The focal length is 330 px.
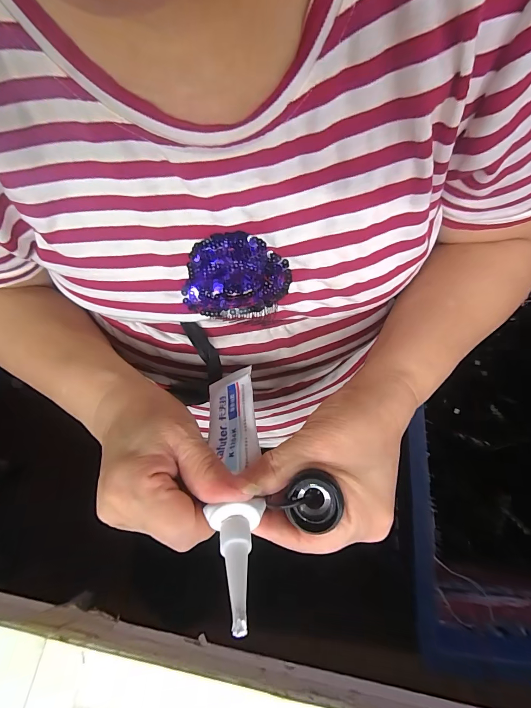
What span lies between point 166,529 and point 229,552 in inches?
1.27

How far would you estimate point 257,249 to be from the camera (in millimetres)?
208

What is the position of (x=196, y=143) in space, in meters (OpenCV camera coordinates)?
(-0.036, -0.109, 0.169)

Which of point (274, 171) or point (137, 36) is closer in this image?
point (137, 36)

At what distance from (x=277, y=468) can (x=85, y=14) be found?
22.1 centimetres

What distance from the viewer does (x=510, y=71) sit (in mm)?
141

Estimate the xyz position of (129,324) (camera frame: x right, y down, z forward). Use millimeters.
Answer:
(-113, -24, 270)

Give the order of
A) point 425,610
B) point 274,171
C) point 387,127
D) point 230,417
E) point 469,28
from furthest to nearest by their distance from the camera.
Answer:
1. point 425,610
2. point 230,417
3. point 274,171
4. point 387,127
5. point 469,28

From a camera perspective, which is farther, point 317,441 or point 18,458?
point 18,458

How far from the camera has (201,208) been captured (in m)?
0.195

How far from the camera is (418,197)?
174 mm

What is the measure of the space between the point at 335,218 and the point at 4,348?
0.265 m

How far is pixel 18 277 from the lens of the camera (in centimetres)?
26.3

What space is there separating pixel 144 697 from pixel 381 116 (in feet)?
1.025

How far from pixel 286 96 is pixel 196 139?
0.049 m

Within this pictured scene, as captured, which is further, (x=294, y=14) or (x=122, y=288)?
(x=122, y=288)

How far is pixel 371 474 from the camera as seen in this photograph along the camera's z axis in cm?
16.6

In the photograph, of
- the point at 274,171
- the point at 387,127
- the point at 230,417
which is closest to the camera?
the point at 387,127

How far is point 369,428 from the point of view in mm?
171

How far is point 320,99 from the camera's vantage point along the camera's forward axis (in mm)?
154

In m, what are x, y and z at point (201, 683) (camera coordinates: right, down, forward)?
(-0.033, 0.168, 0.167)

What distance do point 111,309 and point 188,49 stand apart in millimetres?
155

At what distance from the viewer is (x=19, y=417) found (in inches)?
31.18
